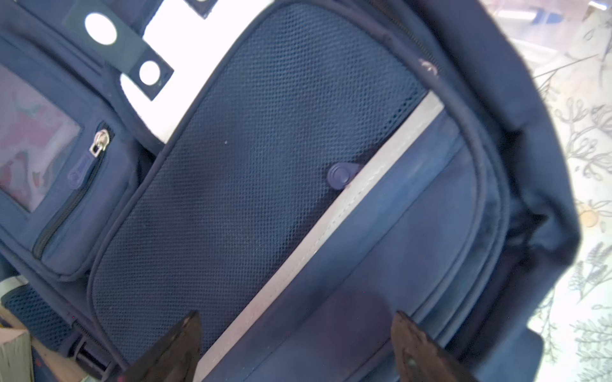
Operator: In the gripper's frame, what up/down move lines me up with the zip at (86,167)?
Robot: 4.4 centimeters up
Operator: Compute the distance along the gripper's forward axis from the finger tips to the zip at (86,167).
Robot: About 7.2 centimeters
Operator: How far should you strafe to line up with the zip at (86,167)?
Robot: 13.4 centimeters left
